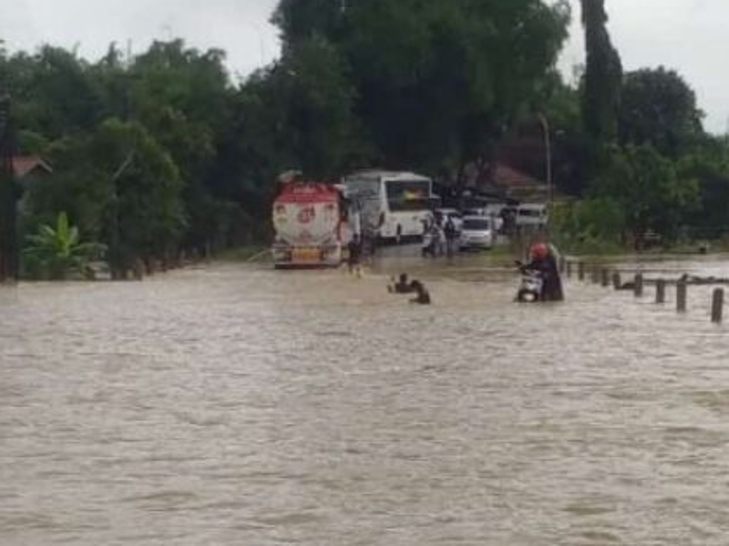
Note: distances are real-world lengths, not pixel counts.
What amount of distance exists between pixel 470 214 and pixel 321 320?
41079mm

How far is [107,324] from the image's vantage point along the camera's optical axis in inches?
1232

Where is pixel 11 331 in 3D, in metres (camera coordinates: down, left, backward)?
(0.92, 5.58, -29.78)

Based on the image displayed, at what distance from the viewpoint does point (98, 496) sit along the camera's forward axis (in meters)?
12.8

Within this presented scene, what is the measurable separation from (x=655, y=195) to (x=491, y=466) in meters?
60.5

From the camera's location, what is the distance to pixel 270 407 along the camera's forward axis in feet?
60.5

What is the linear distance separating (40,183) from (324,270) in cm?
1017

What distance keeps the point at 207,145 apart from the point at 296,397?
47.7 metres

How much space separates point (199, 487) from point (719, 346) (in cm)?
1364

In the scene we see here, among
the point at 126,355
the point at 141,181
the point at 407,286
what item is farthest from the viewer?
the point at 141,181

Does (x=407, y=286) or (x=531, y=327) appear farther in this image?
(x=407, y=286)

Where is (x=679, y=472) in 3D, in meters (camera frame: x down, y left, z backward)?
(1.45, -2.30, -13.83)

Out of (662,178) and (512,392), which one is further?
(662,178)

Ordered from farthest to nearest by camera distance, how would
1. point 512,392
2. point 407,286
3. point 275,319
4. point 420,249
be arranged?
1. point 420,249
2. point 407,286
3. point 275,319
4. point 512,392

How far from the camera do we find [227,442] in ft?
51.8

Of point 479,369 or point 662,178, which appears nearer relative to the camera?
point 479,369

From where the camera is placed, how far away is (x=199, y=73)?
75312 millimetres

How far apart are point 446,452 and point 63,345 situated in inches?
501

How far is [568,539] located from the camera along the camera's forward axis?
438 inches

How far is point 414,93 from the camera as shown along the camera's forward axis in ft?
249

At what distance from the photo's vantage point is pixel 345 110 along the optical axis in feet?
236

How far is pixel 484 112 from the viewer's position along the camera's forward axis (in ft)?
250

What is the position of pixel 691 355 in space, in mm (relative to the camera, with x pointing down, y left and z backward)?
(1054, -4169, -24175)
